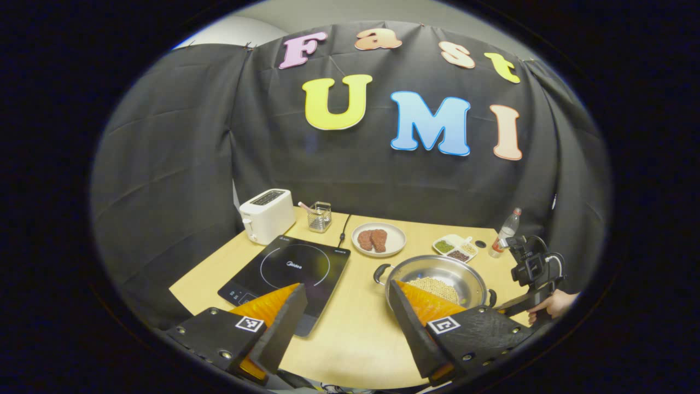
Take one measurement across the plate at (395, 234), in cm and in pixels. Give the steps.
True size ≈ 21.7 cm
Edges: (352, 239), (406, 239)
Apparent size = 406 - 352 = 54 px
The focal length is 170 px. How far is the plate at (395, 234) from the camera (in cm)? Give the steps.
Depth = focal length · true size / apparent size = 170 · 21.7 / 54 = 68.3 cm
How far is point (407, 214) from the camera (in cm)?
85.1
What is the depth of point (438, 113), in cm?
60.8
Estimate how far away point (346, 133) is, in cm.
76.0
